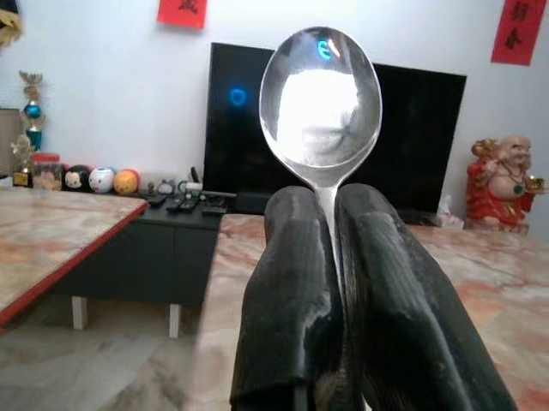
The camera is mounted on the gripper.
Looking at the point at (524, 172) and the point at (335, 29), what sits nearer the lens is the point at (335, 29).
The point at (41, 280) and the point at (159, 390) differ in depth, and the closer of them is the point at (41, 280).
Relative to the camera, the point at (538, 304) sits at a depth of 21.4 in.
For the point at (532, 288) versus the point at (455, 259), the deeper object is the point at (455, 259).
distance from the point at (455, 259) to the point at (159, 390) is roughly 42.7 in
